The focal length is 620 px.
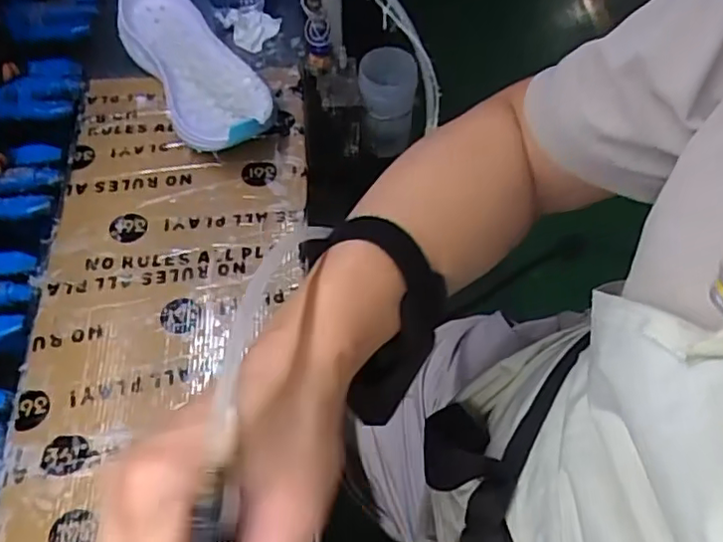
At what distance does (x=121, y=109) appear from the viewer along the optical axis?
27.06 inches

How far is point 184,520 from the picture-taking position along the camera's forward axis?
19.2 centimetres

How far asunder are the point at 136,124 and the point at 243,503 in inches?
21.75

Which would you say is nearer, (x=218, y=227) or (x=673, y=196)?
(x=673, y=196)

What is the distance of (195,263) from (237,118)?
16.4 centimetres

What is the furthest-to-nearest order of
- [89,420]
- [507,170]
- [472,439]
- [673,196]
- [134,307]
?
[134,307] → [89,420] → [472,439] → [507,170] → [673,196]

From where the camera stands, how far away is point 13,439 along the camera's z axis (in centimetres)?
47.5

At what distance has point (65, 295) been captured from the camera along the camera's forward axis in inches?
21.42

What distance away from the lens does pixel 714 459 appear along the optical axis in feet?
0.65

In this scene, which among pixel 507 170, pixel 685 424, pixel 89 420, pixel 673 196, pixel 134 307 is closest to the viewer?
pixel 685 424

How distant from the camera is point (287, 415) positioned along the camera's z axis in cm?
23.1

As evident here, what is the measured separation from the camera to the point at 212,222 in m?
0.59

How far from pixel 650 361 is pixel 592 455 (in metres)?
0.08

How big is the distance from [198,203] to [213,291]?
0.343ft

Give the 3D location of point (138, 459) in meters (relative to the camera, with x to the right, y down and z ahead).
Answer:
(-0.074, 0.063, 0.203)

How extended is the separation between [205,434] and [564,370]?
26.4cm

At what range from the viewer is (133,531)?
0.635 ft

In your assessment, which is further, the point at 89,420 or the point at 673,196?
the point at 89,420

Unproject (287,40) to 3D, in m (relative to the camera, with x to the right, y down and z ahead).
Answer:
(-0.088, -0.276, 0.747)

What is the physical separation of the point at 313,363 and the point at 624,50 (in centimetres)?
19.8

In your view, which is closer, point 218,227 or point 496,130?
point 496,130

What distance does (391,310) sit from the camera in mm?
293

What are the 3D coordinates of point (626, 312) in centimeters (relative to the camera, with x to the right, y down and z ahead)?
(11.2, 1.8, 26.1)
